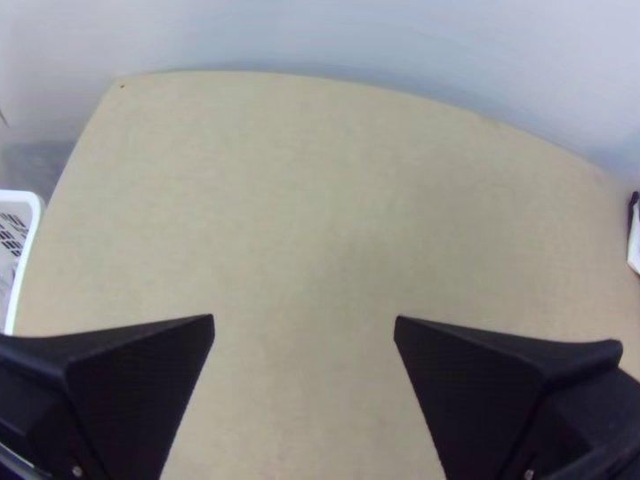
Q: Find the distance between the surface at (524, 120) and the camera. Roughly is fine.
A: 44 cm.
Q: Who's farther from the camera here, the surface at (425, 234) or the surface at (163, 356)?
A: The surface at (425, 234).
Q: Guess how far the surface at (351, 117) is from the lens. Roughly is fine.
A: 36 cm.
Q: Tell me the distance between the camera and the surface at (410, 206). Roughly is fine.
A: 32 cm.
Q: What distance separates the surface at (402, 260) from the surface at (410, 206)? Roughly is fine.
A: 6 cm.
Q: What's the camera's distance to the surface at (418, 219)? Roughly is fine.
A: 31 cm.
Q: is the surface at (402, 260) further away than 10 cm from cam
A: Yes.
